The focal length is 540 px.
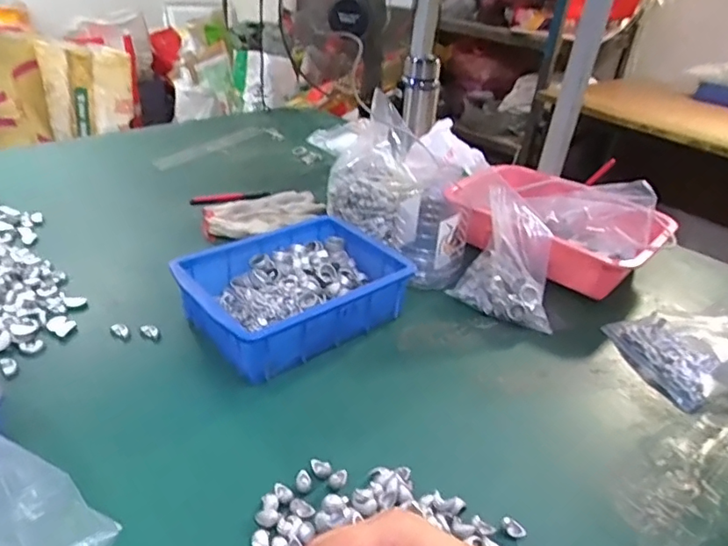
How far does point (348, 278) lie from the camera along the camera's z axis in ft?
2.208

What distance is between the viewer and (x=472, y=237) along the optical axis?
794mm

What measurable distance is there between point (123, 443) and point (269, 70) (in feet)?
6.502

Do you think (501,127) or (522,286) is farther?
(501,127)

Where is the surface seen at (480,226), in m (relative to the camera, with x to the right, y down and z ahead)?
(0.166, -0.067, 0.764)

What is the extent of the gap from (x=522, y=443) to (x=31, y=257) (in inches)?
25.25

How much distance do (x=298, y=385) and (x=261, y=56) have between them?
1.982 meters

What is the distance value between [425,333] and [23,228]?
0.587m

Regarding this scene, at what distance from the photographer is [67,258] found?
2.358 feet

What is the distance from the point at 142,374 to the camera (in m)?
0.553

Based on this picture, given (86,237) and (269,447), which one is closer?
(269,447)

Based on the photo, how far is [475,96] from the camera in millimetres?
2021

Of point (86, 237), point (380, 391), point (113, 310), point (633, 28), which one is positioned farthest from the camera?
point (633, 28)

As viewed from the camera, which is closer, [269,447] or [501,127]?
[269,447]

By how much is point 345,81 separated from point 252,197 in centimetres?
134.8

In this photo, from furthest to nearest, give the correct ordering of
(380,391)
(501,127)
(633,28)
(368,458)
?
(501,127) > (633,28) > (380,391) > (368,458)

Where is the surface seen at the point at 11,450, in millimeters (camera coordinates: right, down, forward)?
(-251, 127, 384)

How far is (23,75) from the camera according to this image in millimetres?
2041

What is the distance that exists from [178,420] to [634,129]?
4.796 ft

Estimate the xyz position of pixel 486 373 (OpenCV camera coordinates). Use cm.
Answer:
(13.5, 11.1, 59.6)

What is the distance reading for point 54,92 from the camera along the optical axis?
2054mm

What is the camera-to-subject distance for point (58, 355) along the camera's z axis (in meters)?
0.570

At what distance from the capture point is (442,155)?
0.883m
